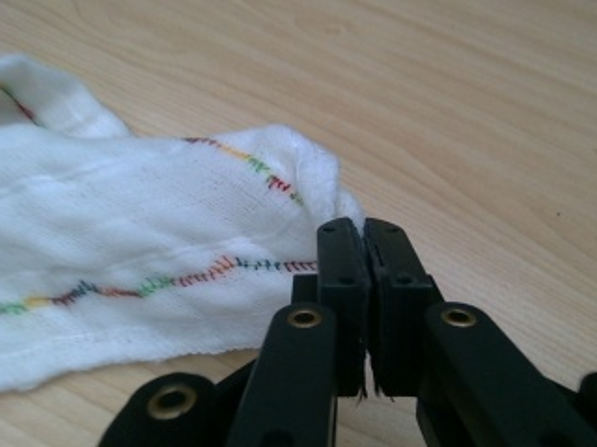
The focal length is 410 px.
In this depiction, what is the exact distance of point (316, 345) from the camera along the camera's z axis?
6.2 centimetres

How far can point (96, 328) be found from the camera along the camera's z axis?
124 mm

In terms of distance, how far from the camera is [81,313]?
0.412ft

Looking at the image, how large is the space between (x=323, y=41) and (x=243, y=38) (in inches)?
1.78

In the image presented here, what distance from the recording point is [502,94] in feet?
0.712

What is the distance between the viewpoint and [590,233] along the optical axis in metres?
0.172

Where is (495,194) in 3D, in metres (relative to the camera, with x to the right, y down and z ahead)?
(0.091, -0.013, 0.181)

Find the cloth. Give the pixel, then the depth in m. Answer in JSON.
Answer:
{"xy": [105, 243], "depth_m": 0.139}

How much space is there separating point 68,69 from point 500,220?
8.68 inches

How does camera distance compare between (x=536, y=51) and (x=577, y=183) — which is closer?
(x=577, y=183)

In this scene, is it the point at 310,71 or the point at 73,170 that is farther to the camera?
the point at 310,71

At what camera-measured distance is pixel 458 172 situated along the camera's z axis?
186 millimetres

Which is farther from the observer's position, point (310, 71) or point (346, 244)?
point (310, 71)

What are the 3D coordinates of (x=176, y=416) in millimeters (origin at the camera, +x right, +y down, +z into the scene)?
(-16, 25, 53)

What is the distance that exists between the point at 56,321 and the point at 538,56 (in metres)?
0.278

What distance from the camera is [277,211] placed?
0.137 meters

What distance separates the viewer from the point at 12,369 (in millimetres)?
124
